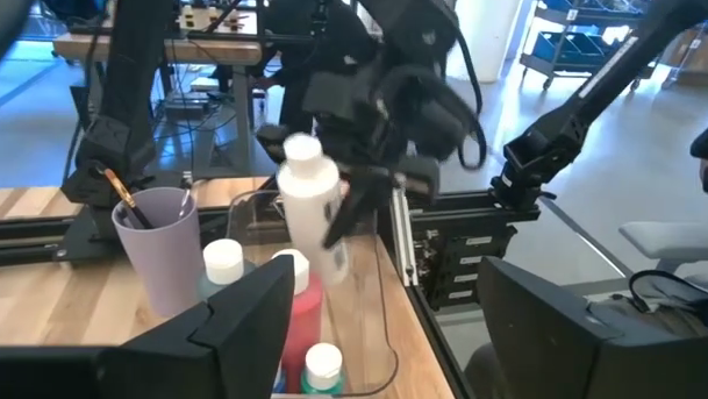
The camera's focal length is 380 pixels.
What's the camera's distance to the point at 499,101? Answer in a sentence.
The camera's distance to the point at 499,101 comes out to 4095 mm.
Range to the point at 130,105? Answer in a sentence.
The point at 130,105 appears at a camera distance of 403 mm.
need distance the point at 363,61 to the point at 129,336
Answer in a sentence.
In the real scene, the point at 363,61 and the point at 129,336 are separated by 381 mm, point to point.
